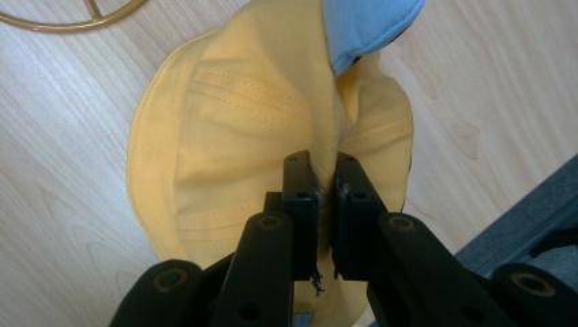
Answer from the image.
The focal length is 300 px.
- From the camera's viewpoint, is the surface at (156, 153) closer in than the surface at (385, 66)?
A) Yes
B) No
- A
- Quick one: depth of the surface at (518, 21)?
A) 53.4 centimeters
B) 25.6 centimeters
- B
- Tell me which of the surface at (417, 225) and the surface at (154, 162) sits nearer to the lens.
A) the surface at (417, 225)
B) the surface at (154, 162)
- A
- please estimate depth for the surface at (357, 196)
A) 14.1 centimeters
B) 4.6 centimeters
C) 8.1 centimeters
D) 24.6 centimeters
- C
- What's the depth of the surface at (481, 141) in this frame?
A) 26.2 centimeters
B) 106.4 centimeters
C) 41.9 centimeters
D) 66.7 centimeters
- A
- How far is the surface at (357, 196) away from the surface at (385, 66)?
A) 19.0 centimeters
B) 39.6 centimeters
- A
- What distance is there between the surface at (417, 225) and the surface at (518, 21)?
A) 18.7 centimeters
B) 28.7 centimeters
- B
